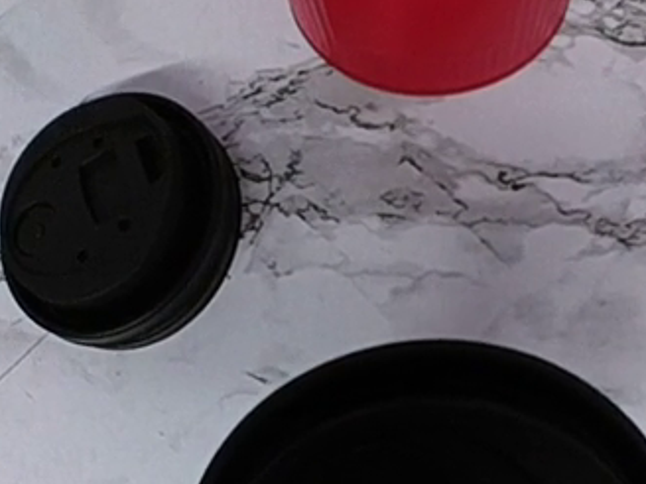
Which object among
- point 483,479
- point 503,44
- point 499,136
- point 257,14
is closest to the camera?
point 483,479

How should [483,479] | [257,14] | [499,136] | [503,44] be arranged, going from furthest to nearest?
[257,14], [499,136], [503,44], [483,479]

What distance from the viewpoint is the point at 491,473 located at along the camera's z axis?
0.09 metres

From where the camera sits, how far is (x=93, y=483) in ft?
0.73

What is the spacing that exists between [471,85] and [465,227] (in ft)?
0.16

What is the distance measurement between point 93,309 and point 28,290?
0.03 m

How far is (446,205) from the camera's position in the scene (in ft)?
0.73

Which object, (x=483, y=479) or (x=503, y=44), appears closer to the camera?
(x=483, y=479)

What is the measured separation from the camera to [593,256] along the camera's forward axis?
0.689 feet

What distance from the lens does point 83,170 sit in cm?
21.9

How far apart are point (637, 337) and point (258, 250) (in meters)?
0.13

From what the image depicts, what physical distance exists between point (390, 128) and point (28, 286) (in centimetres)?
13.2

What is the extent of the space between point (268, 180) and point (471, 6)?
0.304ft

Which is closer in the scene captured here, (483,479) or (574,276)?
(483,479)

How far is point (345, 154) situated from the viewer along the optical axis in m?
0.23

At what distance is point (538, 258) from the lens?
0.699ft

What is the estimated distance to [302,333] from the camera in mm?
221

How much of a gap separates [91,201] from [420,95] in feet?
0.38

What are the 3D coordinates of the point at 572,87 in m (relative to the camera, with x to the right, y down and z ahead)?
(0.086, -0.055, 0.223)

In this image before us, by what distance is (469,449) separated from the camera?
8.9 centimetres

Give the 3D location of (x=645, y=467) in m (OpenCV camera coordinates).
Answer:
(0.047, 0.033, 0.088)

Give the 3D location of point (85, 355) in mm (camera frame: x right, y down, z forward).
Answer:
(-86, 39, 233)

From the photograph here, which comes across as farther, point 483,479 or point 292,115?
point 292,115
